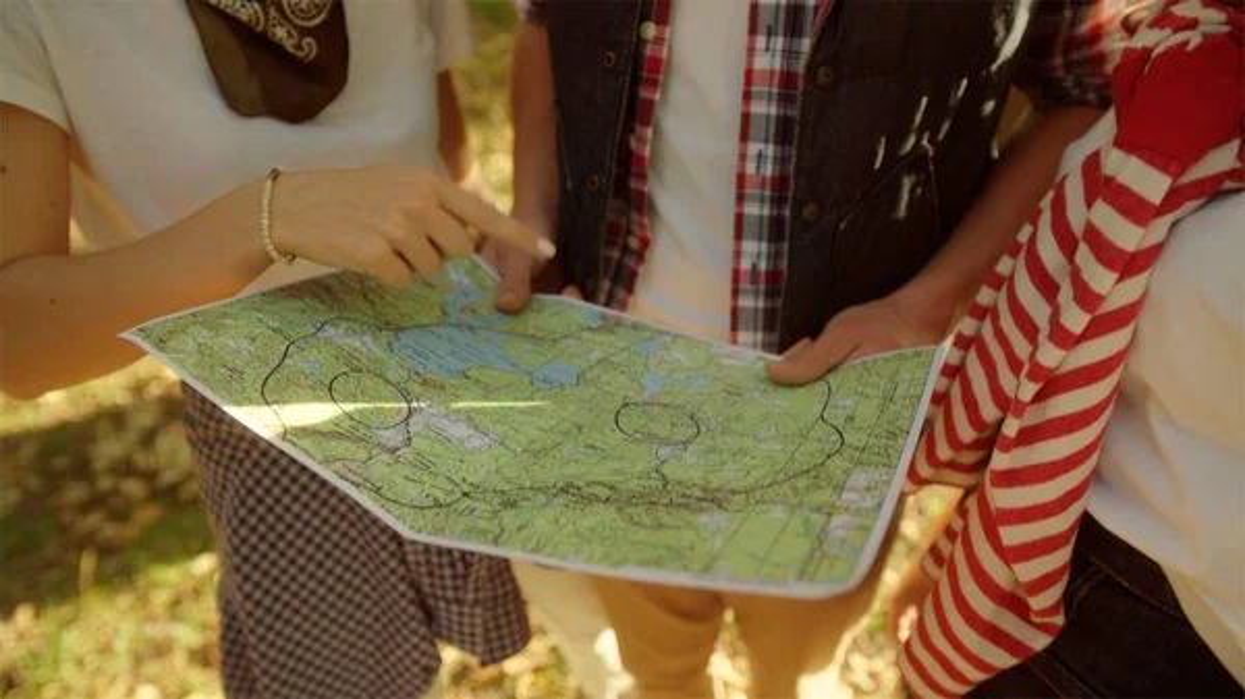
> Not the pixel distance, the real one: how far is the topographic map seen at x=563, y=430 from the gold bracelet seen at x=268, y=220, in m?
0.229 metres
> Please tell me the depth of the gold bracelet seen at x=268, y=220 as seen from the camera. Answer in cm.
83.2 centimetres
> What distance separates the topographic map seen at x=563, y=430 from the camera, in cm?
81.2 centimetres
